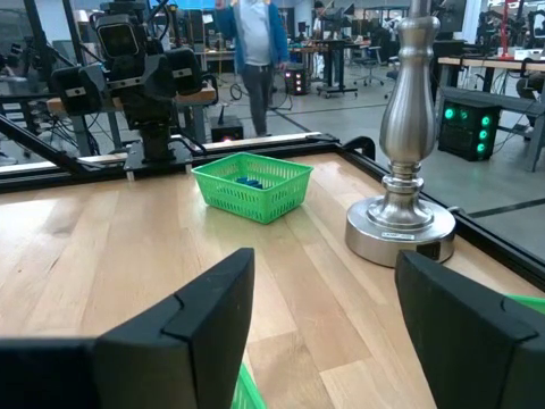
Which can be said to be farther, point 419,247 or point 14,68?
point 14,68

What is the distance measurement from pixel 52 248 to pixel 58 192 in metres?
0.215

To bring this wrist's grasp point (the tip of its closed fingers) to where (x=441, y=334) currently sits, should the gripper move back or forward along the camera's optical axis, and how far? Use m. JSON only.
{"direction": "back", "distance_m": 0.030}

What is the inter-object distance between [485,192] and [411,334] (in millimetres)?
2720

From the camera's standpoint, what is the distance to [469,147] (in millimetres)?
2957

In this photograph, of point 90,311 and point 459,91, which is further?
point 459,91

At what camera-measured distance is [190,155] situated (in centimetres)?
74.6

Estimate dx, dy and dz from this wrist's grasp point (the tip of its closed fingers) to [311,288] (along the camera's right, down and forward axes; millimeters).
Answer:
(23, 65, 262)

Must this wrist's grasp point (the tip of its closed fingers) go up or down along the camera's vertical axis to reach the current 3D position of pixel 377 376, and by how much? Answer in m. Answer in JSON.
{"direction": "down", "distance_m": 0.108}

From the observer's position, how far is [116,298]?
37.7cm

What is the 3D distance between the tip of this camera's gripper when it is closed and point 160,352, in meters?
0.066

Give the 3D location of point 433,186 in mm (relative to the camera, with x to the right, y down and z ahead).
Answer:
(1155, -127, 2576)

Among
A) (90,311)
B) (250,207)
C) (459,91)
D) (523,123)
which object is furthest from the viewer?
(523,123)

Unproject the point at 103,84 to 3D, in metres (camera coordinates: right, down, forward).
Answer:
(-0.232, -0.166, 0.523)

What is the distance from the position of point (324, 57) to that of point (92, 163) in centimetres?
441.3

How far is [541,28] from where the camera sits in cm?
255.8

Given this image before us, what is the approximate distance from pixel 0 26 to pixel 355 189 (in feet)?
6.981

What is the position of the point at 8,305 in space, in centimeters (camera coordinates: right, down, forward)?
(-25.9, 9.9, 37.7)

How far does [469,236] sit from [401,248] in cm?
10.6

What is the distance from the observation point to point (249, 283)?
0.321 ft

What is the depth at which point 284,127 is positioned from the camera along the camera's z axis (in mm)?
3431

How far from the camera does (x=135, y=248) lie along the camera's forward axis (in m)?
0.466

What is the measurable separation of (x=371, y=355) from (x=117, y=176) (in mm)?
586

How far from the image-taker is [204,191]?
0.558m

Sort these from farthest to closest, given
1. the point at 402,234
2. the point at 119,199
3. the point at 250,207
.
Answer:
the point at 119,199 > the point at 250,207 > the point at 402,234

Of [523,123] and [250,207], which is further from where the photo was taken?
[523,123]

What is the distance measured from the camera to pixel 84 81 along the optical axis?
516mm
